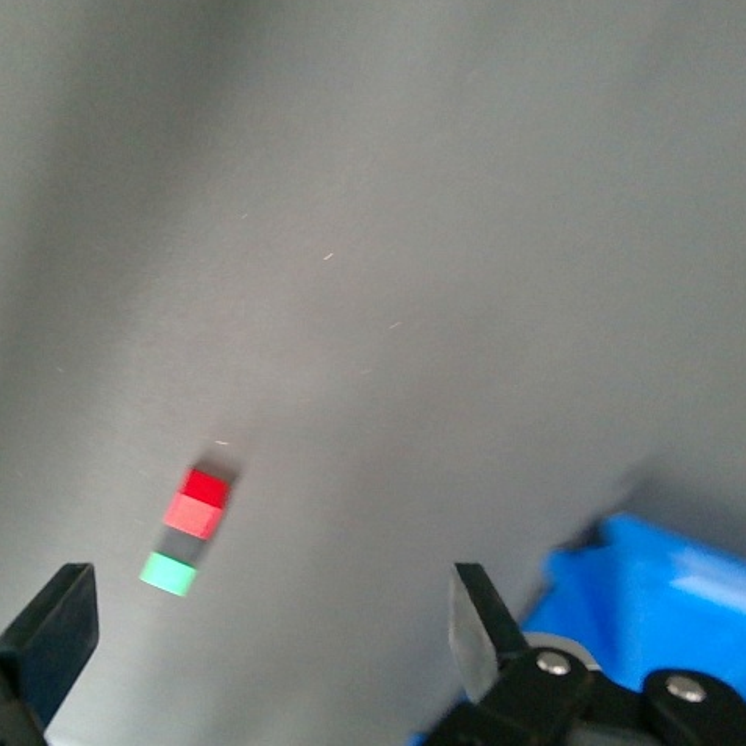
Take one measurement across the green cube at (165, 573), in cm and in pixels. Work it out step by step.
Real size: about 4.3 cm
Endpoints: (146, 565), (189, 584)
Size in the image = sqrt((189 - 146)^2 + (584 - 565)^2) = 47 px
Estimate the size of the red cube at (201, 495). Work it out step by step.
Real size: about 4.8 cm
Endpoints: (186, 532), (210, 476)
Size in the image = sqrt((210 - 186)^2 + (532 - 476)^2) = 61 px
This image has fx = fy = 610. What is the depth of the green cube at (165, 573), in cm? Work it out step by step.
Depth = focal length * real size / size in the image = 610 * 4.3 / 47 = 55.8 cm
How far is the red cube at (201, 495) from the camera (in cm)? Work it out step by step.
Depth = focal length * real size / size in the image = 610 * 4.8 / 61 = 48.0 cm
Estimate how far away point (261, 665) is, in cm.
59.8
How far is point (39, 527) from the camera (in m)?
0.54
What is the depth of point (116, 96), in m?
0.39
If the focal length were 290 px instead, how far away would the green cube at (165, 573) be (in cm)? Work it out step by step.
Depth = focal length * real size / size in the image = 290 * 4.3 / 47 = 26.5 cm
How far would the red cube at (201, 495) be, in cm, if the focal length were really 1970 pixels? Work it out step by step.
Depth = focal length * real size / size in the image = 1970 * 4.8 / 61 = 155.0 cm
